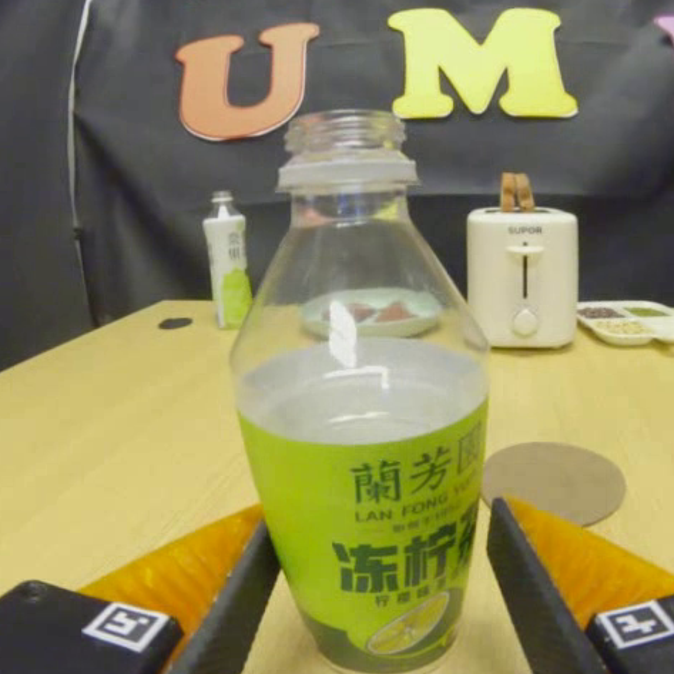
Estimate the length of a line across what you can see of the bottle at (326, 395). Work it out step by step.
Actual size ≈ 5.4 cm
Edge pixels: (235, 395), (486, 395)
Apparent size = 486 - 235 = 251 px
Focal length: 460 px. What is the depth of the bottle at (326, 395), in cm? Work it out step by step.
Distance from the camera = focal length · actual size / apparent size = 460 · 5.4 / 251 = 9.9 cm
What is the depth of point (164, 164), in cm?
76.9
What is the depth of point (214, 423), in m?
0.334
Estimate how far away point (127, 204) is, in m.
0.805
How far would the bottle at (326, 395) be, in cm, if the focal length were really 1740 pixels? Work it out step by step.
Distance from the camera = focal length · actual size / apparent size = 1740 · 5.4 / 251 = 37.4 cm
